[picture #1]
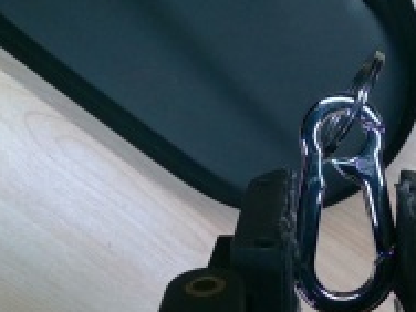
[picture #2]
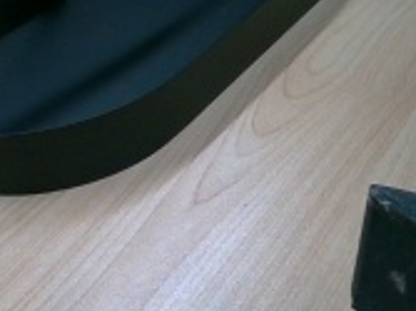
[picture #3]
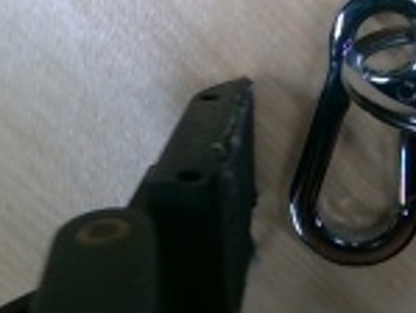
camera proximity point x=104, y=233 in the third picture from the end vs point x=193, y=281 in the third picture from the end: Point x=193, y=281 in the third picture from the end.
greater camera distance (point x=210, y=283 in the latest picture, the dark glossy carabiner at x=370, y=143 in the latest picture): The dark glossy carabiner at x=370, y=143 in the latest picture.
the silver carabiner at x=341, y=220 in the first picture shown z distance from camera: 27.1 cm.
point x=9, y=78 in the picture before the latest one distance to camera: 27.5 cm.
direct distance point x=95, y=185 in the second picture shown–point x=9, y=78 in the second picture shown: 10.3 cm.
